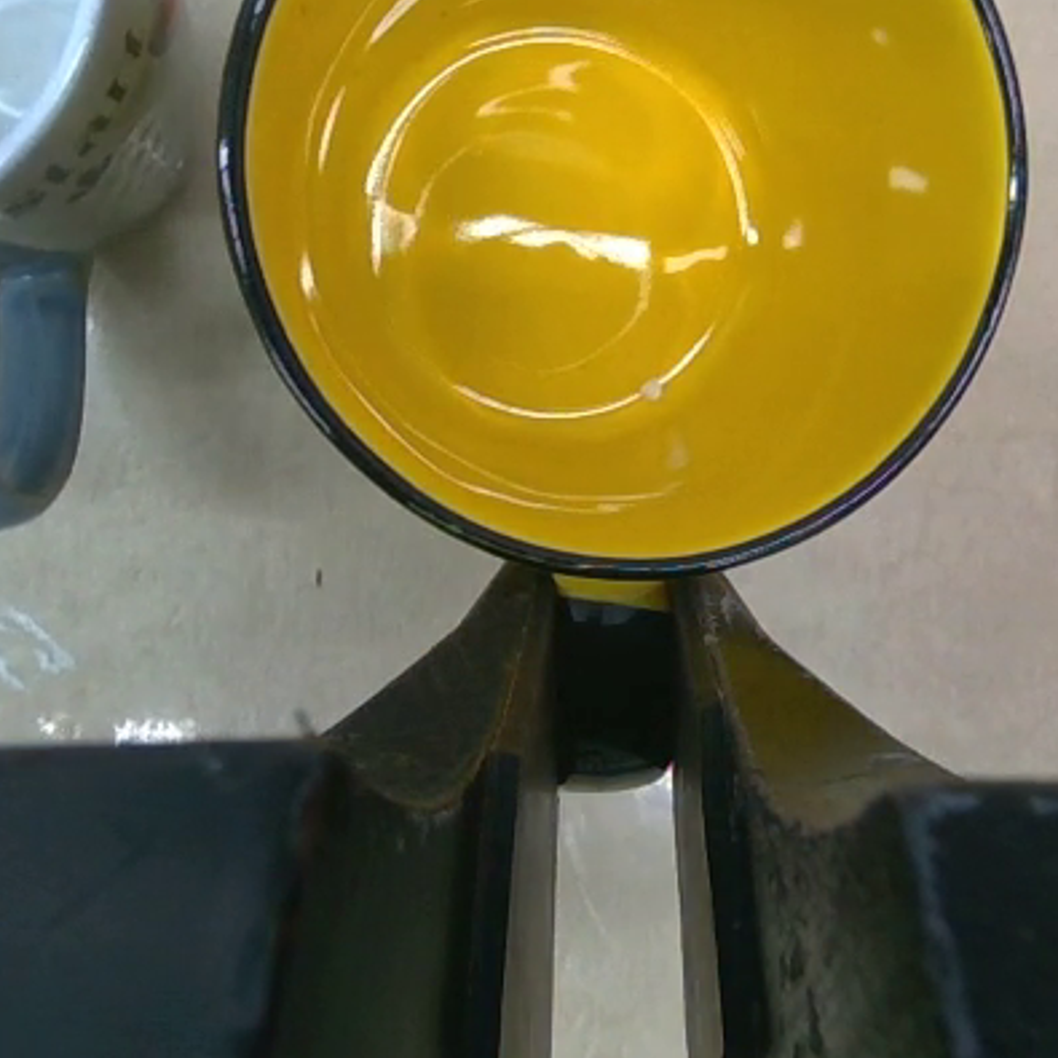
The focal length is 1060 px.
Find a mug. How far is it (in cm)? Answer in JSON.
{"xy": [622, 121], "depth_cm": 14.7}
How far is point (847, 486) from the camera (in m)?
0.11
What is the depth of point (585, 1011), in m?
0.21
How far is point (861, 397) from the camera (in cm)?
12.3
